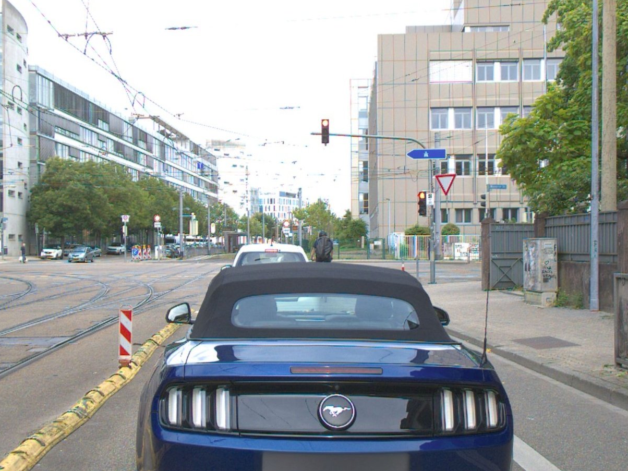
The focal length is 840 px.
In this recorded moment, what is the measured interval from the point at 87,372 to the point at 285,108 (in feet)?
60.6

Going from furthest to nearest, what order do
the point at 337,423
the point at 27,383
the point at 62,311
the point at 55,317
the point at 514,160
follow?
the point at 514,160, the point at 62,311, the point at 55,317, the point at 27,383, the point at 337,423

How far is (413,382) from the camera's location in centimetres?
356

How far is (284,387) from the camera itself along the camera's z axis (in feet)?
11.7

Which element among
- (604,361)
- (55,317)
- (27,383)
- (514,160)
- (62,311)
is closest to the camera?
(27,383)

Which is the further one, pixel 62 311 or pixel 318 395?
pixel 62 311

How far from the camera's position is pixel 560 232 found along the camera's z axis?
18436mm

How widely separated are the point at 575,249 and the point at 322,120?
44.5 feet

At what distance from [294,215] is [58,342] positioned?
64764mm

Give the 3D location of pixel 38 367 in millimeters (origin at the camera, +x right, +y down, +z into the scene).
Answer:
(-3367, 1543, 10211)

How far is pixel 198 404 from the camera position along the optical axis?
365 centimetres

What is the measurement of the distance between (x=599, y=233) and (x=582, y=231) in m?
1.14

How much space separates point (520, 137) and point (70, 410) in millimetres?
21225

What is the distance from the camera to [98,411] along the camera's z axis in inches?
298

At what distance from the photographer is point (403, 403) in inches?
142

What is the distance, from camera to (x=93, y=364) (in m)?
10.6

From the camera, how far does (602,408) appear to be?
8098 mm

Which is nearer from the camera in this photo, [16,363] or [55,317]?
[16,363]

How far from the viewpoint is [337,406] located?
3553mm

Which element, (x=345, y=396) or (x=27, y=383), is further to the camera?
(x=27, y=383)

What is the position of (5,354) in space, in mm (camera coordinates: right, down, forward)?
(-4259, 1565, 11558)

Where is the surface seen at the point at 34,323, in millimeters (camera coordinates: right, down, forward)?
(-5433, 1628, 16290)

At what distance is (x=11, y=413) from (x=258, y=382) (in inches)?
190
